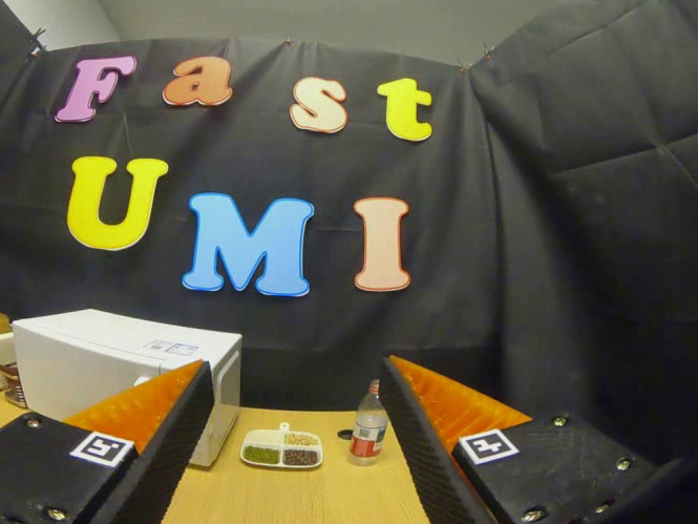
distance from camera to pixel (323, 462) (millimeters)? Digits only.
544
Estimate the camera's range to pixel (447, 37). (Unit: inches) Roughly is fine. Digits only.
77
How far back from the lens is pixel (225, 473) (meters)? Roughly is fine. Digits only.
0.46
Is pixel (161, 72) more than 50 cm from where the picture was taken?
Yes.
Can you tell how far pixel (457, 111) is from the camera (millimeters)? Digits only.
1051
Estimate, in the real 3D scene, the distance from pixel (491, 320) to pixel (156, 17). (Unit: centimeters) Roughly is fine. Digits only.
302
